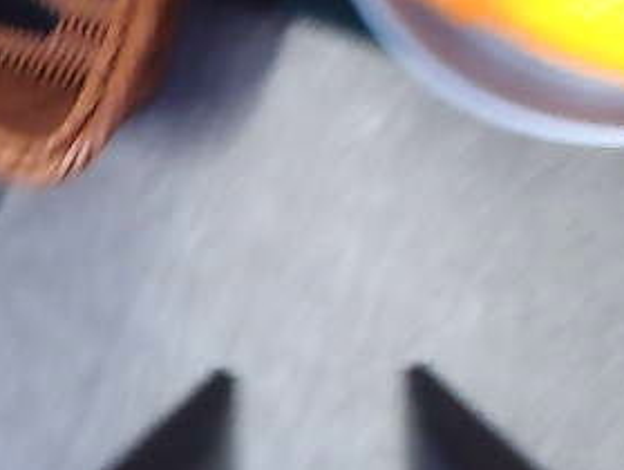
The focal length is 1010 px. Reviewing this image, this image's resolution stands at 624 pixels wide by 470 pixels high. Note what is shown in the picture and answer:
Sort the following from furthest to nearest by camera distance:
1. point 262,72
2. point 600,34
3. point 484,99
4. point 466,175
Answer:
point 262,72
point 466,175
point 484,99
point 600,34

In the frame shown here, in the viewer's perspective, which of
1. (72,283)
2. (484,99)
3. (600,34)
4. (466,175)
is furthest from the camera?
(72,283)

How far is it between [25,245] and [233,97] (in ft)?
0.364

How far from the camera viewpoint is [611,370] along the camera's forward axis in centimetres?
30.7

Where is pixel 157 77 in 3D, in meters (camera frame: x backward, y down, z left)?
(-0.370, -0.059, 0.057)

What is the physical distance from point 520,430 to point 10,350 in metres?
0.210

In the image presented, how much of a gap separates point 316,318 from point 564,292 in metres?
0.086

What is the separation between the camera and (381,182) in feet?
1.137

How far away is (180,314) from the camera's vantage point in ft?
1.240

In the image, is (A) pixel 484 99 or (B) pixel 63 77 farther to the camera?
(B) pixel 63 77

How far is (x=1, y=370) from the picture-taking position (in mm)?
414

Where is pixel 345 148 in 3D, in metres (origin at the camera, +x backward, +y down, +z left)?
(-0.354, -0.030, -0.012)

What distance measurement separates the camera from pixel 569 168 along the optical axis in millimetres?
319

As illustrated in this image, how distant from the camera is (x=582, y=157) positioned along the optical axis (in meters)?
0.317

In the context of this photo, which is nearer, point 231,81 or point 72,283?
point 231,81

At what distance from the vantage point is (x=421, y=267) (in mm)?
337

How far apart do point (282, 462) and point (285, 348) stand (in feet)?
0.126

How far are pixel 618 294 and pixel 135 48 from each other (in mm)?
168

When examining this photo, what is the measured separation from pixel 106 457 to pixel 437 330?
14.0 centimetres

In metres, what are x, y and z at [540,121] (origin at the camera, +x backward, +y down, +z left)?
(-0.294, -0.033, -0.067)

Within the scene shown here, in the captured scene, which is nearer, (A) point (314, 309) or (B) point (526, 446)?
(B) point (526, 446)

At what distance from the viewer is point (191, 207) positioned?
38.1cm

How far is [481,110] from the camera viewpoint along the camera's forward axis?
304 mm
